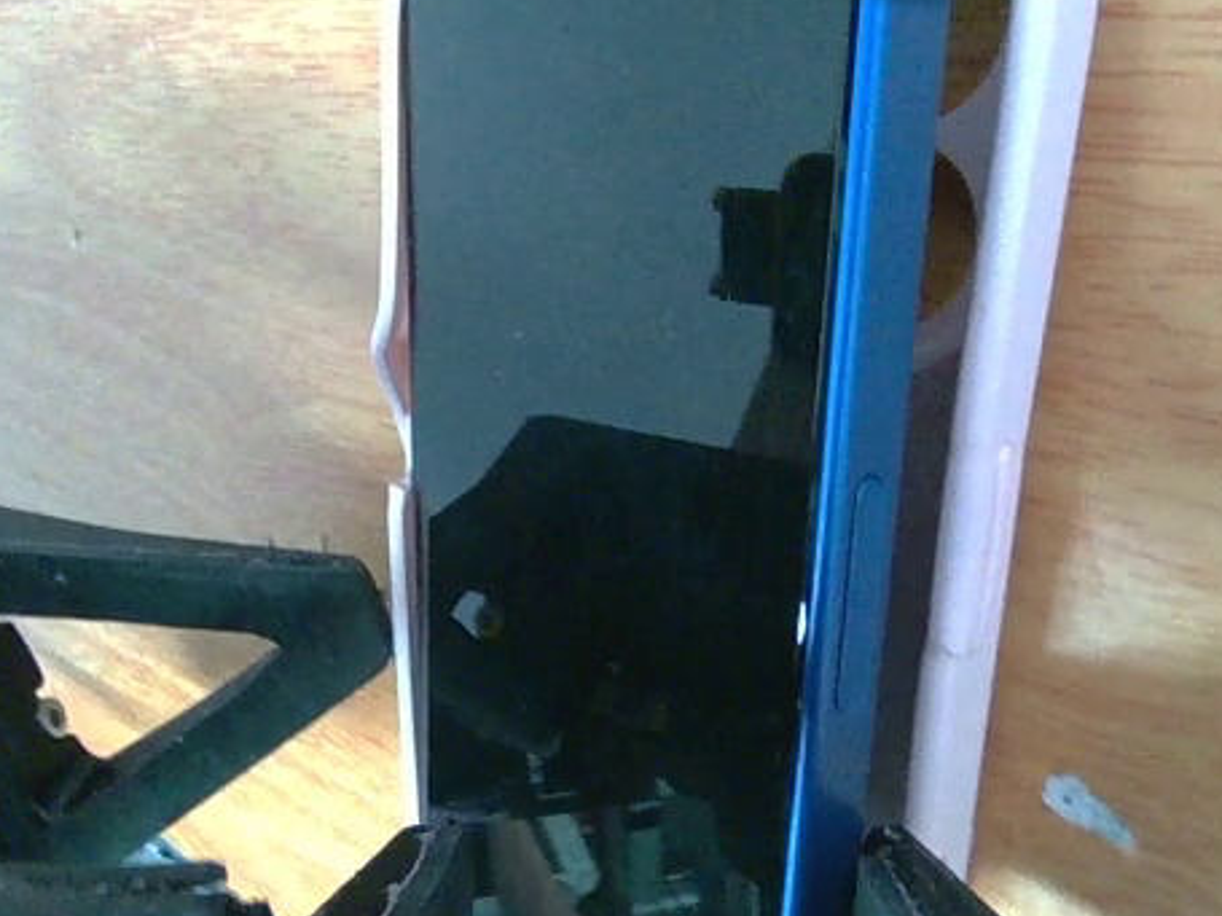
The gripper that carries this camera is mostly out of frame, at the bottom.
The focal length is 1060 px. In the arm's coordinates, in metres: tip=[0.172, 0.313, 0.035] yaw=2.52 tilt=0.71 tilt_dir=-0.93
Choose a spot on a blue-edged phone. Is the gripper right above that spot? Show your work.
Blue-edged phone: at (670, 73)
Where the gripper would land: (695, 853)
Offset right in the picture ≈ -0.005 m
Offset up in the picture ≈ 0.069 m
Picture right, in the arm's axes = (cos(yaw), sin(yaw)) = (cos(2.52), sin(2.52)) = (-0.813, 0.582)
Picture up, in the arm's axes = (-sin(yaw), cos(yaw)) = (-0.582, -0.813)
Move = offset right × picture right + offset up × picture up = -0.005 × (-0.813, 0.582) + 0.069 × (-0.582, -0.813) = (-0.036, -0.059) m
Target = tip + move = (0.172, 0.313) + (-0.036, -0.059) = (0.136, 0.254) m
Distance to move = √((-0.036)² + (-0.059)²) = 0.069 m
Lined up (within 0.02 m)? 0.069 ≥ 0.02, so no
